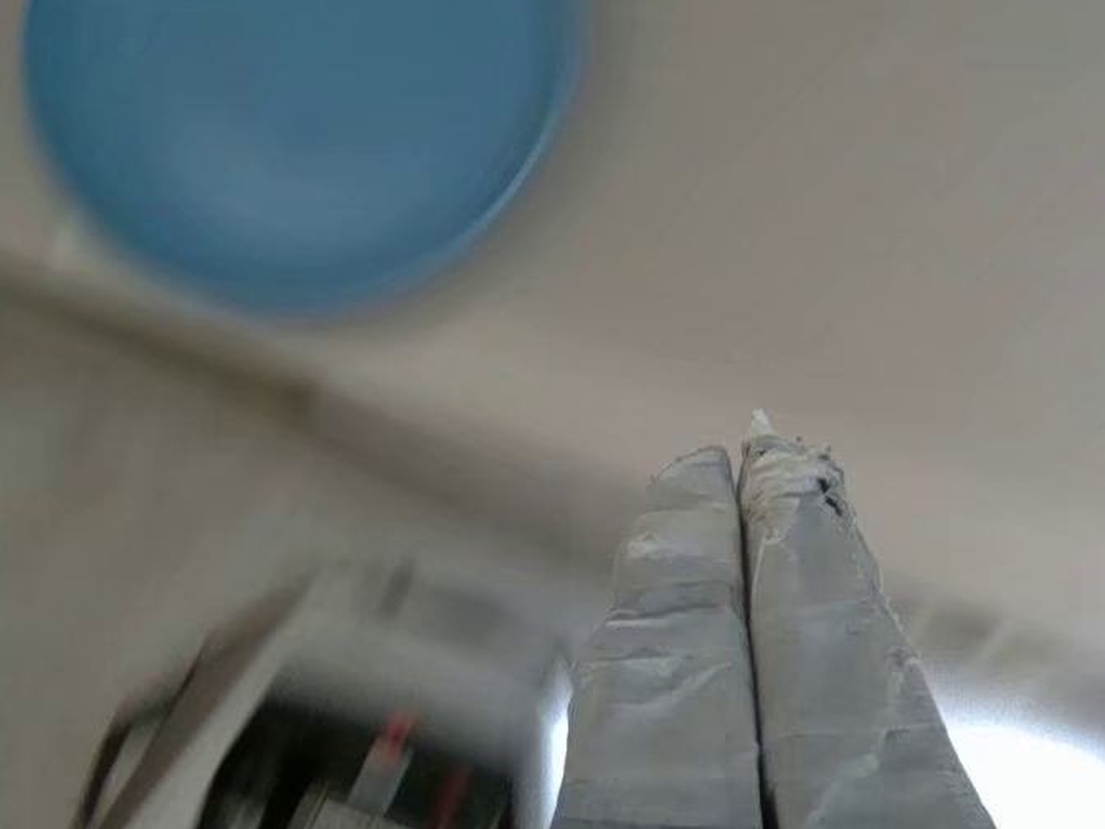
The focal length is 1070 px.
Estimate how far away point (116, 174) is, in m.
0.37
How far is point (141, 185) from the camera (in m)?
0.37
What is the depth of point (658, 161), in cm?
36.2
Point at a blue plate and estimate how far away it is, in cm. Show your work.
Position in the image: (304, 83)
Opposite edges: (33, 122), (559, 122)
Span in pixels = 559 - 33 = 526 px
Actual span ≈ 18.2 cm
Distance = focal length · actual span / span in pixels = 1070 · 18.2 / 526 = 37.0 cm
